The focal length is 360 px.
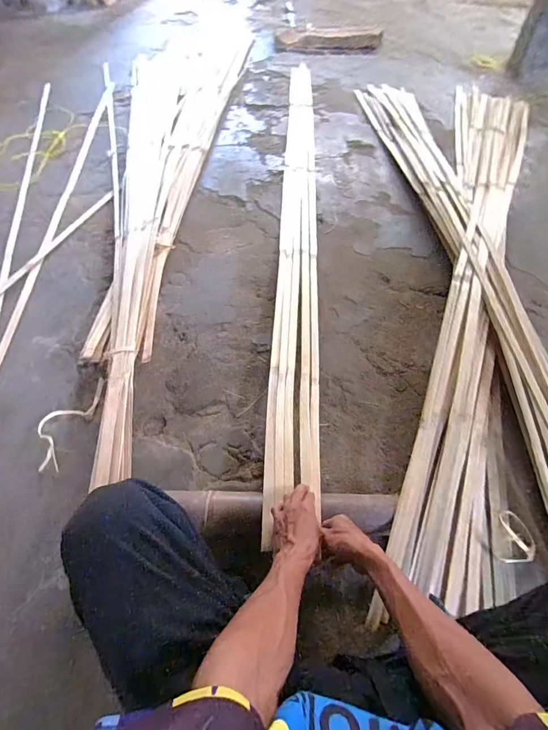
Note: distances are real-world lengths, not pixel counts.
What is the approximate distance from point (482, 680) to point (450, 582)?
0.324m

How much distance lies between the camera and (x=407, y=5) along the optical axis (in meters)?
1.887

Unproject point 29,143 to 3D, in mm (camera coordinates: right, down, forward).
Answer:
(-825, -748, 1202)

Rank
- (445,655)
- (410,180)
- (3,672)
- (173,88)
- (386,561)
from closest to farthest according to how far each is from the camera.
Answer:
(445,655), (386,561), (3,672), (410,180), (173,88)

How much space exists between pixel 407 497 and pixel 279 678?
39.0cm

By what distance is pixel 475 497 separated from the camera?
2.166ft

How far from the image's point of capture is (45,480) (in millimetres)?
673

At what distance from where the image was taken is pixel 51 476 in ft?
2.217

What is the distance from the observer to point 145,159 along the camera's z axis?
3.711ft

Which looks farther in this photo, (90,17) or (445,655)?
(90,17)

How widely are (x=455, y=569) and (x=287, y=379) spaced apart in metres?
0.445

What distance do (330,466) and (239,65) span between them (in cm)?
171.3

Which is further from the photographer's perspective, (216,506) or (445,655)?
(216,506)

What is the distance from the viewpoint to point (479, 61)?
5.080ft

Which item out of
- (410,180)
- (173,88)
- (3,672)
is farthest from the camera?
(173,88)

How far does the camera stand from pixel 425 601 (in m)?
0.388

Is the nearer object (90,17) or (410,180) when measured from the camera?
(410,180)

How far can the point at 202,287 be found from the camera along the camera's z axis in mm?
930

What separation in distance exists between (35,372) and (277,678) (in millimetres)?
758

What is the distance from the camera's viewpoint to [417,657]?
344mm

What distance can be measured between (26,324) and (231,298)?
1.599 ft

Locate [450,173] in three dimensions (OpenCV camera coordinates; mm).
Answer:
(538, -583, 1084)

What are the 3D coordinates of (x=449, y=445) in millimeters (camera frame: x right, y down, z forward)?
(338, 154, 687)
